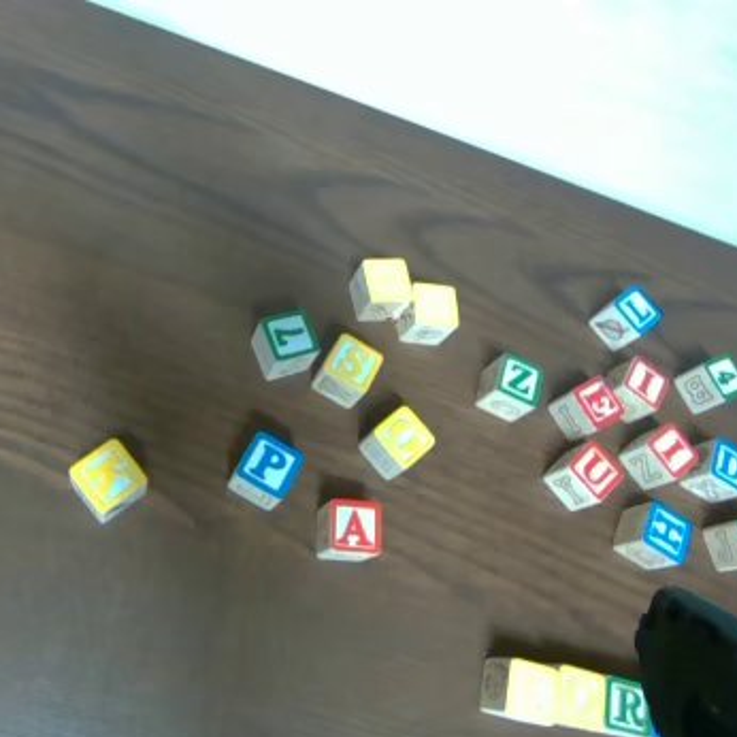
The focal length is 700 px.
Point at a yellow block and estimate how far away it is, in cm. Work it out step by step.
Position in the image: (580, 714)
Opposite edges: (580, 726), (583, 669)
Size in the image = √((583 - 580)² + (726 - 669)²) = 57 px
Real size ≈ 3.0 cm
Depth = focal length × real size / size in the image = 700 × 3.0 / 57 = 36.8 cm
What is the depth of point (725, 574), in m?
0.467
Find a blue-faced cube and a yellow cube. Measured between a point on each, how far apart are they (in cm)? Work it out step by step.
Blue-faced cube: at (263, 478), depth ≈ 38.2 cm
Yellow cube: at (107, 476), depth ≈ 36.1 cm
Difference in the image plane ≈ 8.0 cm
Depth difference = 38.2 - 36.1 = 2.1 cm
Straight-line distance = √(difference in the image plane² + depth difference²) = √(8.0² + 2.1²) = 8.3 cm
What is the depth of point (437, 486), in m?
0.439
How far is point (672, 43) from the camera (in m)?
0.448
